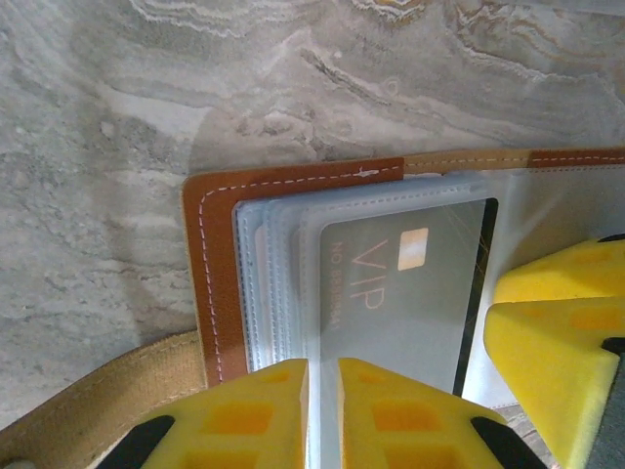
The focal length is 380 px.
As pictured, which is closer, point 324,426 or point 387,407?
point 387,407

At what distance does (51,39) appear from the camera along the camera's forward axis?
6.9 centimetres

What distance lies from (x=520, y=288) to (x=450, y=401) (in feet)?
0.23

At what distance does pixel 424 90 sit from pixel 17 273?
106mm

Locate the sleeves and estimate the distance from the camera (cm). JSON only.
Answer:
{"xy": [278, 283], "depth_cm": 9.4}

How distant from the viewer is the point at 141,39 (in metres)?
0.07

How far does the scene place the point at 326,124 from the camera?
95mm

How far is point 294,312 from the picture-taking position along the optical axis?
0.10 m

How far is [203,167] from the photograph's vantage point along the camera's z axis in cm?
8.7

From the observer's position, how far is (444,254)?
0.356 ft

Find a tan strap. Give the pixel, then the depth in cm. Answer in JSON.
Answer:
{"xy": [98, 405], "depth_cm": 8.6}

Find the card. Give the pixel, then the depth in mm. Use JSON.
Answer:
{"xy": [410, 293], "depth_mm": 109}

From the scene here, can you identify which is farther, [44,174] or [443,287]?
[443,287]

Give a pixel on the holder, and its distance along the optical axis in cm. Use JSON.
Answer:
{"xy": [217, 283], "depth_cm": 9.3}

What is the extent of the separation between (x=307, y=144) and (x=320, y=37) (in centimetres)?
2.4

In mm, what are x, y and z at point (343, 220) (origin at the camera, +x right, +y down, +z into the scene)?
(6, -4, 92)

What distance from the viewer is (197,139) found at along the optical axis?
0.09 meters

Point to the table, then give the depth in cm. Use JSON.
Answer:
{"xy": [146, 117], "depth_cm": 7.9}

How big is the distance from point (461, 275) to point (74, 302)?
103 mm

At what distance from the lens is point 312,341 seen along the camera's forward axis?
10.0 cm

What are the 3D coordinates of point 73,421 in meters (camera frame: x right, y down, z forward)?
(-0.052, 0.040, 0.080)

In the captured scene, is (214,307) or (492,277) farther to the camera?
(492,277)
